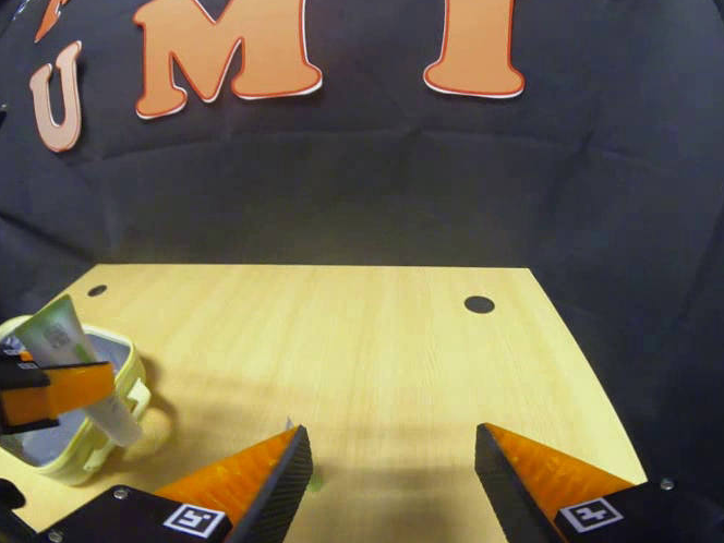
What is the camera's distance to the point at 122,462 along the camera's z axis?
11.25 inches

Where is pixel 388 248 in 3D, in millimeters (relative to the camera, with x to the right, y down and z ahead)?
(50, -50, 663)

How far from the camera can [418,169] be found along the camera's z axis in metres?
0.552

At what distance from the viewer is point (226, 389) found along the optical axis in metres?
0.412

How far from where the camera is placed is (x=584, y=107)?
1.426ft

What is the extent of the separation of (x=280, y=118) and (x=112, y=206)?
17.44 inches

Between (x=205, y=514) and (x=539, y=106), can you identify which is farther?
(x=539, y=106)

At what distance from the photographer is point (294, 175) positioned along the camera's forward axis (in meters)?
0.571

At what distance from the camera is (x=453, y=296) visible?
59.3cm

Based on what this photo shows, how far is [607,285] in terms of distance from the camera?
575 millimetres

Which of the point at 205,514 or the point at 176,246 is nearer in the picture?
the point at 205,514

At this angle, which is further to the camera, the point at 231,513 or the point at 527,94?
the point at 527,94

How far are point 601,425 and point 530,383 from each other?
12.0 centimetres

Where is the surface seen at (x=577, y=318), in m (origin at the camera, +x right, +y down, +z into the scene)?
(0.458, 0.112, 0.646)

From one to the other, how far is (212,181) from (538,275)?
0.671 metres

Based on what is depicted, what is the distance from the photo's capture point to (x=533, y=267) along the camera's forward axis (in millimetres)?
661

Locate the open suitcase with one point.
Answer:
[93,459]

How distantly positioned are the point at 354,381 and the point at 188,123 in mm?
538
